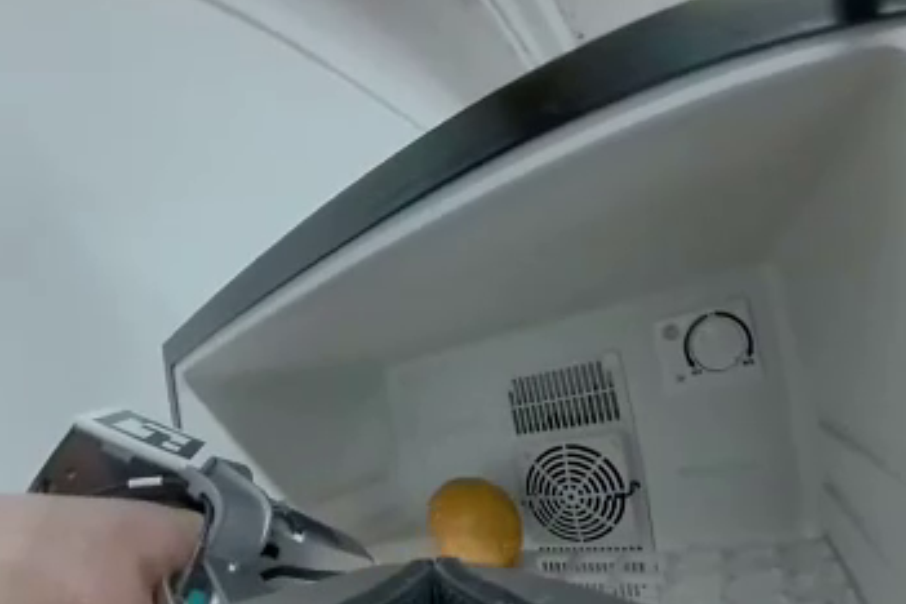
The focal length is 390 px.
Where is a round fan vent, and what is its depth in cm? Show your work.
Location: (576, 486)
Edge pixels: (538, 455), (613, 530)
Span in the image = √((613 − 538)² + (530 − 455)²) = 106 px
Actual span ≈ 7.9 cm
Distance = focal length × actual span / span in the image = 390 × 7.9 / 106 = 29.1 cm
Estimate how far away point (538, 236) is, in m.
0.12
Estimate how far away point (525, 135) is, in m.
0.09
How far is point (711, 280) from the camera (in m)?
0.22
